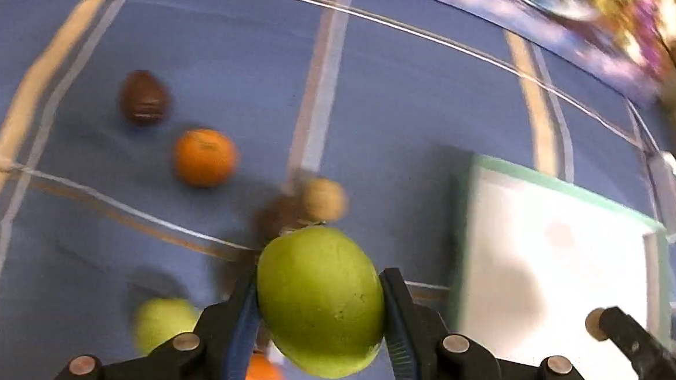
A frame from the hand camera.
Of the two, the blue checked tablecloth at <369, 51> and the large green fruit at <320, 304>, the farther is the blue checked tablecloth.
The real-world width of the large green fruit at <320, 304> is close to 0.036 m.
